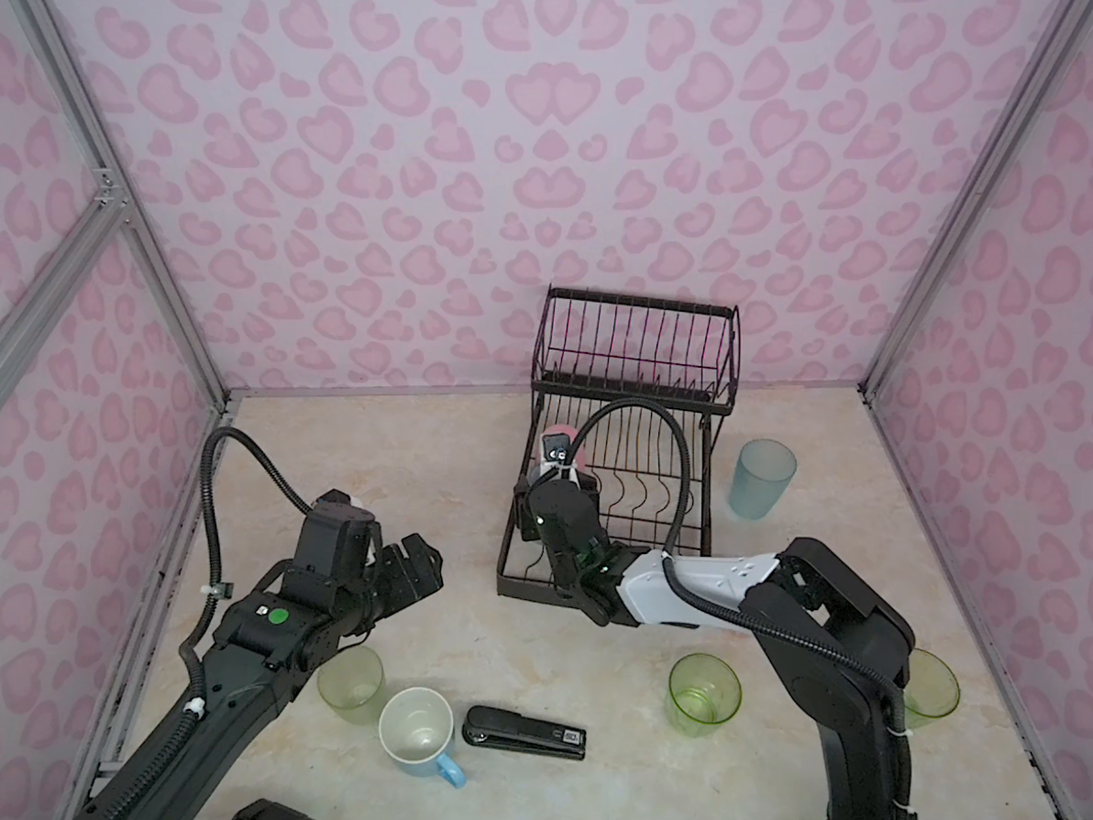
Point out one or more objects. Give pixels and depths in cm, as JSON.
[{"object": "white mug blue handle", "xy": [416, 726], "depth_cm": 84.9}, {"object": "black stapler", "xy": [500, 728], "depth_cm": 80.7}]
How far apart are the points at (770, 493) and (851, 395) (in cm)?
34.7
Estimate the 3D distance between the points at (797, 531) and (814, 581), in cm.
49.6
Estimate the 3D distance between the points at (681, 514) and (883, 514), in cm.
52.9
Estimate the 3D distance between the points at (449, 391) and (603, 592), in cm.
61.5
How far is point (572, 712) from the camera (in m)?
0.870
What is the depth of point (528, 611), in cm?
95.4
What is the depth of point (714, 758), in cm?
83.7
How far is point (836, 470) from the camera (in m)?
1.121
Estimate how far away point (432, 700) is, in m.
0.780
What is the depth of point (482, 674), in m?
0.905
